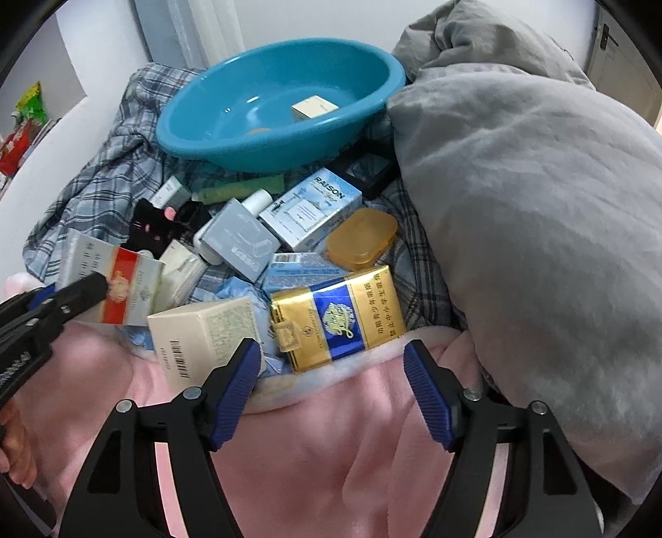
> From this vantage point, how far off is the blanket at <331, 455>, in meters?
Roughly 0.139 meters from the viewpoint.
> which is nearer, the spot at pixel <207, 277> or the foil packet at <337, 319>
The closer one is the foil packet at <337, 319>.
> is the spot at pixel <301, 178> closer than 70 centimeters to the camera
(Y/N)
Y
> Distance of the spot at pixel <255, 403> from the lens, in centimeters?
It's 16.3 centimeters away.
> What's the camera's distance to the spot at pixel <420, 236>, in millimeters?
Its depth is about 198 millimeters.
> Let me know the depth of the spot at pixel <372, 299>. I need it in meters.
The depth is 0.171 meters.
